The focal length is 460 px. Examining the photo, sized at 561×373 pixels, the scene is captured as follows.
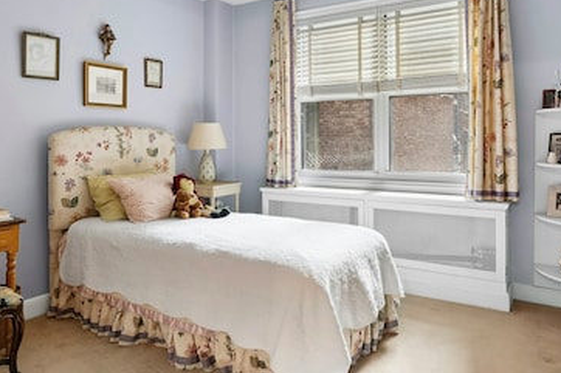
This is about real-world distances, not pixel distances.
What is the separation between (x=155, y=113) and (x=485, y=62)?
281 cm

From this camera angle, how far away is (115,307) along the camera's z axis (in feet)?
9.79

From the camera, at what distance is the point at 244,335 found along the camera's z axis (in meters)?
2.38

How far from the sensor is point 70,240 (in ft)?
10.6

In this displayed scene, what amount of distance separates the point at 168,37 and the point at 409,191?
2610mm

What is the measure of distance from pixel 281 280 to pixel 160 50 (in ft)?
8.94

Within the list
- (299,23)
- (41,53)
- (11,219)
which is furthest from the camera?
(299,23)

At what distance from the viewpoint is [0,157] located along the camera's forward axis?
3032mm

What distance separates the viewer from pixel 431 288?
3703 mm

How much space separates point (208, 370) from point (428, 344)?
1321 millimetres

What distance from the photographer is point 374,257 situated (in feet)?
9.17

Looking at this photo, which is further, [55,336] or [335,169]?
[335,169]

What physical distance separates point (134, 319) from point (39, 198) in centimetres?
117

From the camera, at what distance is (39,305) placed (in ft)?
11.0

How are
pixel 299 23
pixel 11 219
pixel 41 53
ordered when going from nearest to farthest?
pixel 11 219 → pixel 41 53 → pixel 299 23

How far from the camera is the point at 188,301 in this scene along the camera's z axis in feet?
8.51

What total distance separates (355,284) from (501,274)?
1.47 meters

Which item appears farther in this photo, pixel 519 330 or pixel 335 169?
pixel 335 169

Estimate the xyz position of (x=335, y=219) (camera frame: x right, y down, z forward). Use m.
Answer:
(0.49, 0.27, 4.11)

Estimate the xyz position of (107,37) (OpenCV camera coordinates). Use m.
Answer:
(-1.38, -1.20, 3.55)

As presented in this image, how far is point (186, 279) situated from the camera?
2.61 m

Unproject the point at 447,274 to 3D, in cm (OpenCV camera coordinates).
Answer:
(128, 66, 363)

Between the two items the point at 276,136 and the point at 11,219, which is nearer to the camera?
the point at 11,219
